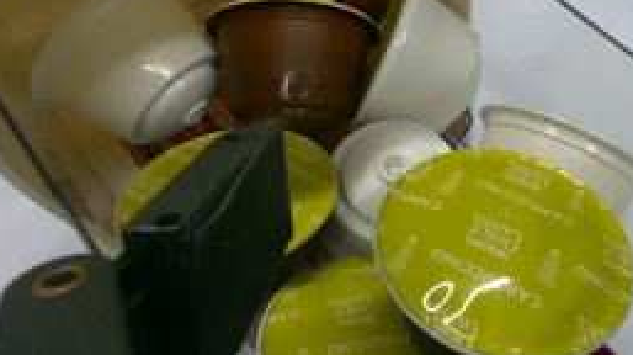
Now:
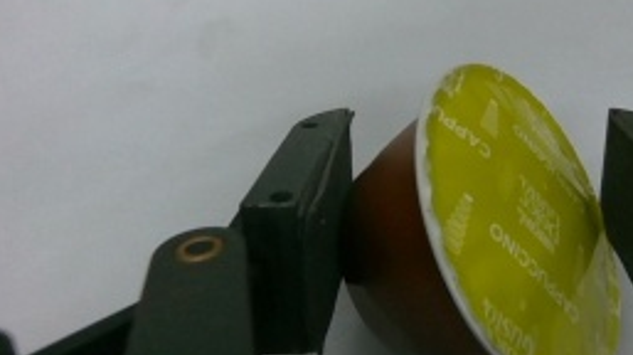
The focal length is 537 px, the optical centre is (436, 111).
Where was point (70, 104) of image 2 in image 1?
out of view
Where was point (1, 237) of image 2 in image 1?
out of view
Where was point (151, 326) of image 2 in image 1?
on the gripper
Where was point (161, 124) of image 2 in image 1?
out of view
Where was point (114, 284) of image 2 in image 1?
out of view
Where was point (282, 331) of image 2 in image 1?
on the gripper
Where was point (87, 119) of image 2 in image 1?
out of view
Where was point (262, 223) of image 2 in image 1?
on the gripper
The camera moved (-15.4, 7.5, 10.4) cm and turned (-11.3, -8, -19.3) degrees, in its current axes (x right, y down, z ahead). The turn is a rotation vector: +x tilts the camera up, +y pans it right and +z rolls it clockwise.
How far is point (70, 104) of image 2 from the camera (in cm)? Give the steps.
Match in image 1: out of view, so can't triangulate
Depth by eye: about 13.1 cm
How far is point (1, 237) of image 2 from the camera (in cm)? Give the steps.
Match in image 1: out of view, so can't triangulate
Depth by eye: about 11.5 cm
